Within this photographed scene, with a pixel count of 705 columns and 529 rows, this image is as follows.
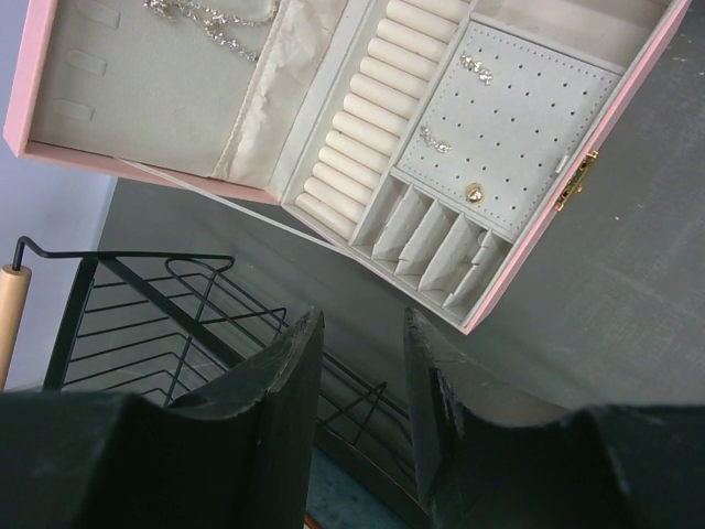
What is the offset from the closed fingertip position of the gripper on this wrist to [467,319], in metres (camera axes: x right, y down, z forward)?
(0.068, 0.015, 0.122)

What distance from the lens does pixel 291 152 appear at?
329 mm

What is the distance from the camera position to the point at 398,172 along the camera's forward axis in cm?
29.3

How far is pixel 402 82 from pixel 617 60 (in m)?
0.133

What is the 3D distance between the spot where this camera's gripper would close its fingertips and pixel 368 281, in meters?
0.246

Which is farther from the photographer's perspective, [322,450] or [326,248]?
[326,248]

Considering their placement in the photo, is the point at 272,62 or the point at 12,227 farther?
the point at 12,227

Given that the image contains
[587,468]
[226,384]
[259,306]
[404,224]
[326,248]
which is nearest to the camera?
[587,468]

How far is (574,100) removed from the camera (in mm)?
242

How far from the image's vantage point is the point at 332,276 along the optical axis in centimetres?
41.3

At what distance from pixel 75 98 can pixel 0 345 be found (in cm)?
22.0

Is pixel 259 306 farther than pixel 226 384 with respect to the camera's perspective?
Yes

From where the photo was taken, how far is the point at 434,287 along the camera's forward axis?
296 millimetres

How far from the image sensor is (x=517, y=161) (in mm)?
258

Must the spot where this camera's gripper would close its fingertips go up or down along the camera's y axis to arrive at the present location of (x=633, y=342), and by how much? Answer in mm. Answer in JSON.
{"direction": "down", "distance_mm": 36}

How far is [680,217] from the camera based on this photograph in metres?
0.286

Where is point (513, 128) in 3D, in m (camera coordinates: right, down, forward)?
(0.094, -0.082, 0.258)

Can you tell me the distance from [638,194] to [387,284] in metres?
0.203

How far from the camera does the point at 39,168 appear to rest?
497mm

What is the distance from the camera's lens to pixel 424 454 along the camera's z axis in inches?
3.51

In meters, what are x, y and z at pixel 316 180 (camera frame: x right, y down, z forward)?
(-0.032, -0.066, 0.333)

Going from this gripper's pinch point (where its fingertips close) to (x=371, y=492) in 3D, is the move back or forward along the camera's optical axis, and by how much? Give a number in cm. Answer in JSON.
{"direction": "forward", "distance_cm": 7.8}

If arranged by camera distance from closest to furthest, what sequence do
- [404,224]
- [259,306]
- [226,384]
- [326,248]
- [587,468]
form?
[587,468], [226,384], [404,224], [326,248], [259,306]

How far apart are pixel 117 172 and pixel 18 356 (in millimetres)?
535

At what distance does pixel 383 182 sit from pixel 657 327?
0.215 meters

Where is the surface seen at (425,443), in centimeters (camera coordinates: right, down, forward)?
(1.4, 3.6, 8.7)

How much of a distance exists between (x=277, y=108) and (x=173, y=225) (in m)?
0.268
